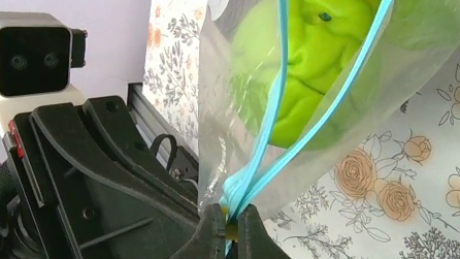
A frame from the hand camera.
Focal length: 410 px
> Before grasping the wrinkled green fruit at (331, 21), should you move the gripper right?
yes
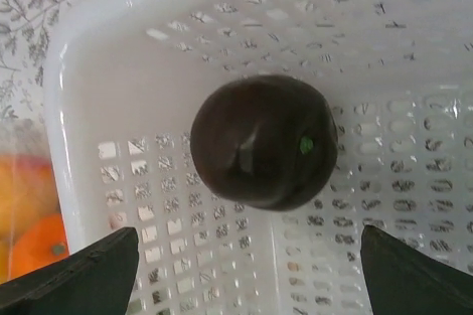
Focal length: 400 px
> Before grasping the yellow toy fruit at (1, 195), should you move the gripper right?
no
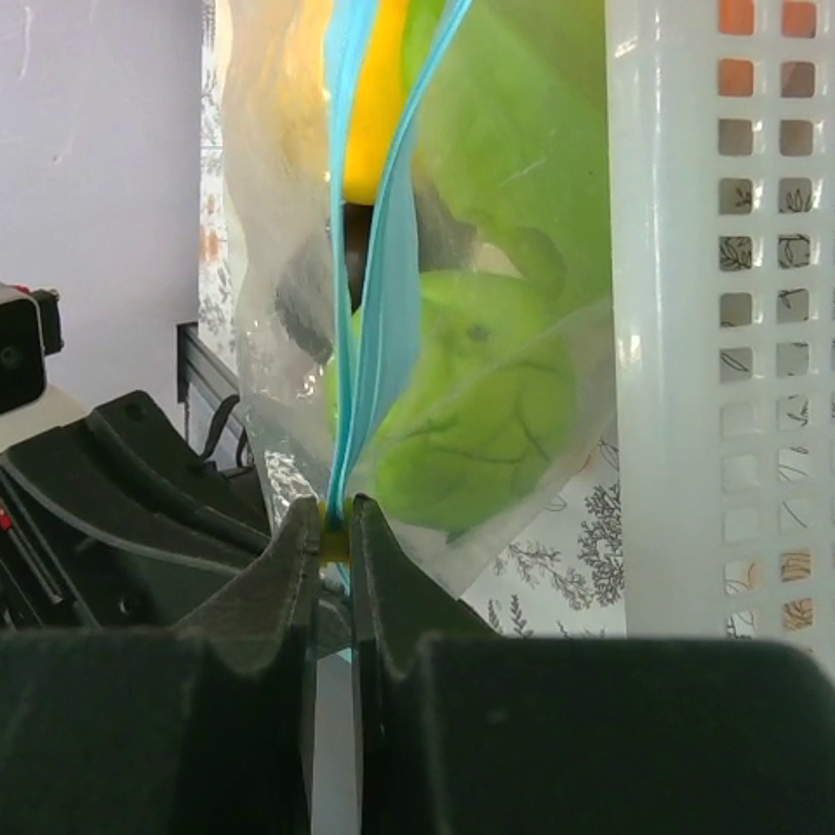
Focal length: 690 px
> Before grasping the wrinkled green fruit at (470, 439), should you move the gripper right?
yes
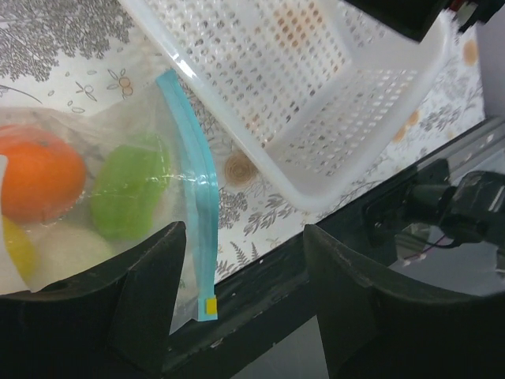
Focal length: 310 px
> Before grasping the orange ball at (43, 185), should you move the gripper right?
no
